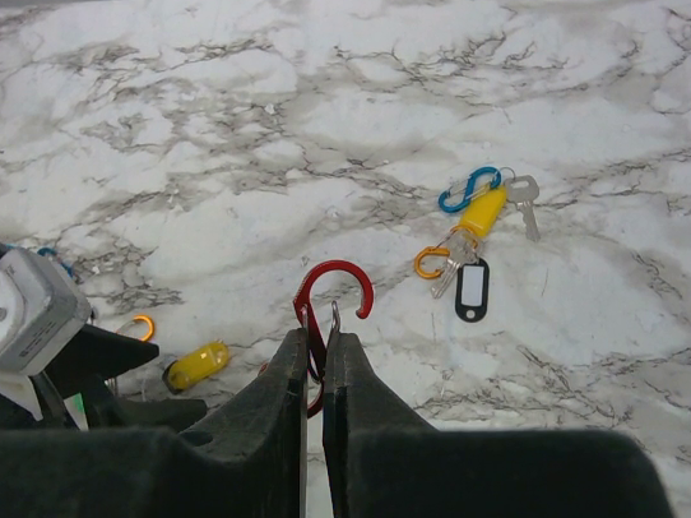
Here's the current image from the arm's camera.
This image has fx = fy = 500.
Which one is less deep in the scene, pixel column 686, row 45 or pixel column 41, row 380?

Pixel column 41, row 380

At what distance from the camera does pixel column 395, row 112 appear? (in centimetres)

42.5 cm

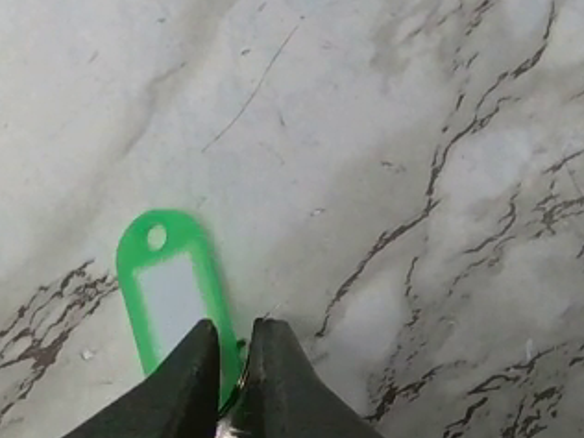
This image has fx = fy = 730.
At what distance from the camera does pixel column 169, row 28 appear? (in centimetres)

17.2 cm

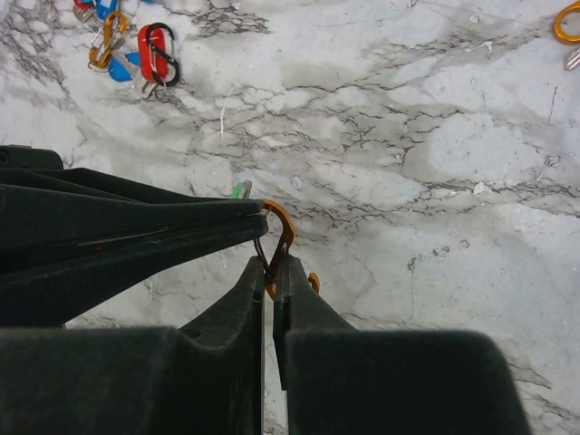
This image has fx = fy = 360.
At what distance from the camera does pixel column 317, row 242 appear? (in centimetres)

26.3 cm

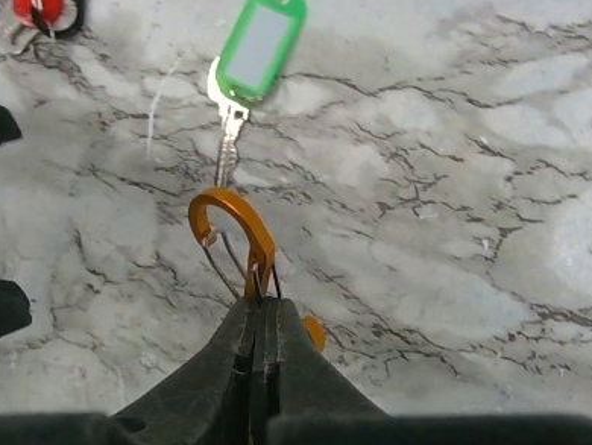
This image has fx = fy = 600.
At what distance from the camera does pixel column 395, row 22 appear? (in centimetres)

21.5 cm

